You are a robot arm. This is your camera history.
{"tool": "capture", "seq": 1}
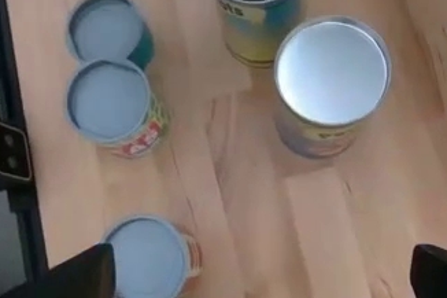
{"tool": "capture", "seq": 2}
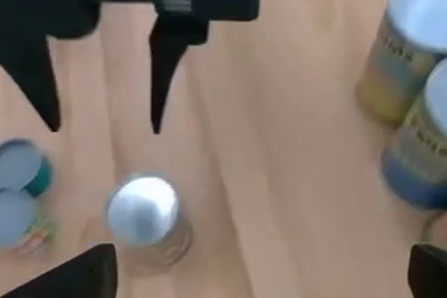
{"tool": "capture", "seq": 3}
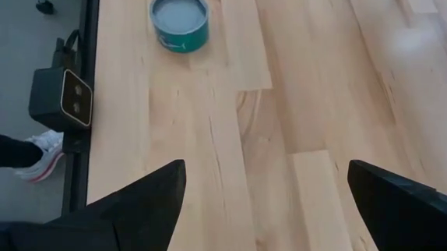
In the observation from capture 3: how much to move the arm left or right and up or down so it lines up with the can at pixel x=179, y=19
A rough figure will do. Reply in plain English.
Approximately 86 mm left and 67 mm up.
